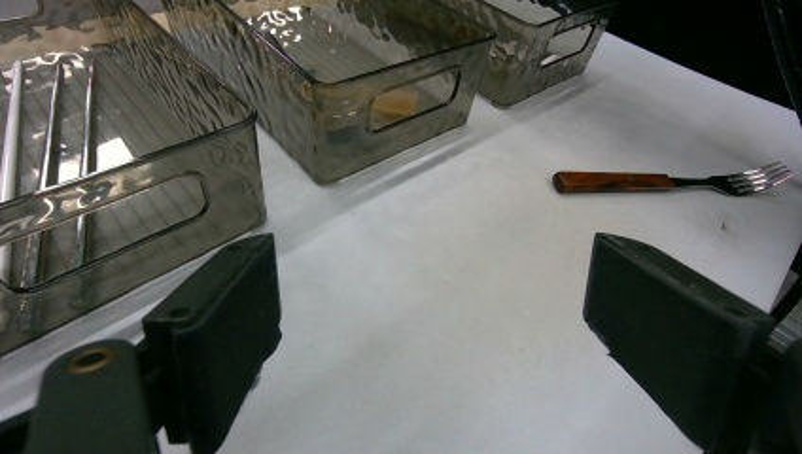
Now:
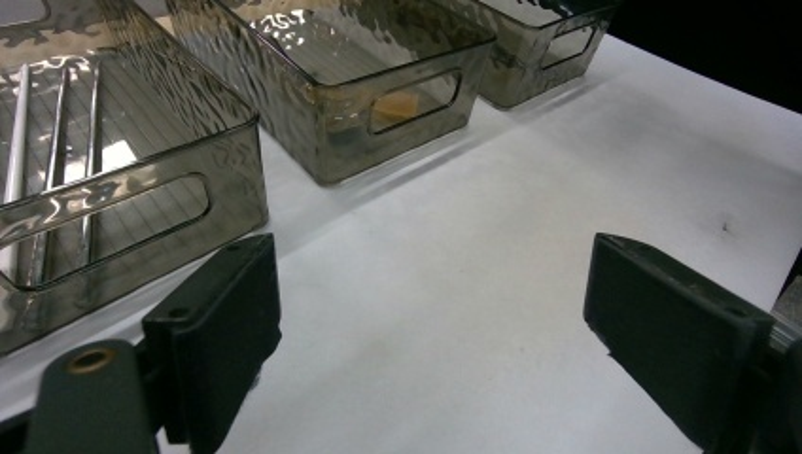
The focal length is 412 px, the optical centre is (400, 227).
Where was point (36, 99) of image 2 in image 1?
[30, 96]
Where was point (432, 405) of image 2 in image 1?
[431, 406]
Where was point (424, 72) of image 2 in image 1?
[423, 70]
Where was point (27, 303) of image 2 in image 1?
[21, 305]
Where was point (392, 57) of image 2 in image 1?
[390, 55]
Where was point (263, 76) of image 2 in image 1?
[261, 74]
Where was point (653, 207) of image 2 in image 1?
[652, 206]
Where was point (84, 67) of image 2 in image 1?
[78, 63]
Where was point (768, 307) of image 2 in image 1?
[767, 307]
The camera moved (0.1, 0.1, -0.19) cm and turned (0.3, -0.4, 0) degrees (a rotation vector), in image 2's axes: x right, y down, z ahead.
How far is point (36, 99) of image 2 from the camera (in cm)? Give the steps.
In image 1: (30, 96)
Lens distortion: small
Without the rotation = (30, 96) rotated by (-0.3, 0.4, 0) degrees = (36, 99)
Parallax in x = 36 - 36 = 0 px, too small to triangulate
Depth ≈ 30.0 cm
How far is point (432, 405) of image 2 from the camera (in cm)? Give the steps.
In image 1: (431, 406)
Lens distortion: small
Without the rotation = (431, 406) rotated by (-0.3, 0.4, 0) degrees = (434, 409)
Parallax in y = 409 - 405 = 4 px, too small to triangulate
Depth ≈ 19.2 cm
